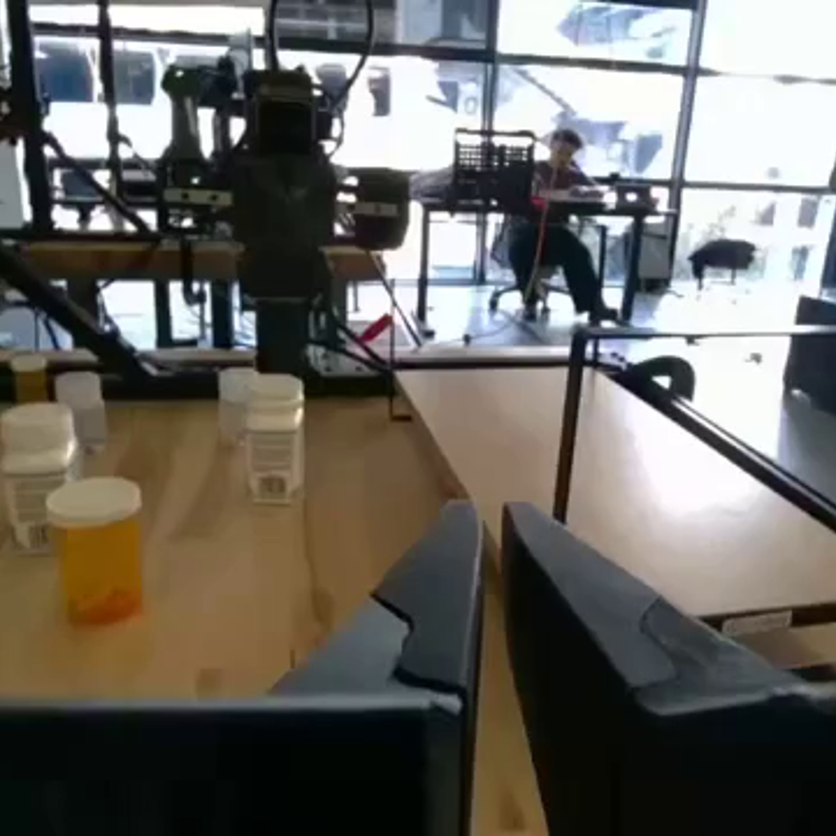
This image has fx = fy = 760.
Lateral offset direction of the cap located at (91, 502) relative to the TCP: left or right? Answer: Left
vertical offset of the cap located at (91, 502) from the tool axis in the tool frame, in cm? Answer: Down 11.8 cm
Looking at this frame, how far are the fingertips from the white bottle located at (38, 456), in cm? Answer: ~41.2 cm
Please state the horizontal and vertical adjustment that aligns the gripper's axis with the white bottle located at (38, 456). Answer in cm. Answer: Left 24.5 cm, down 12.0 cm
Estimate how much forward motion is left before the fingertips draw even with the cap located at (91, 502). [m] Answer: ~0.246 m
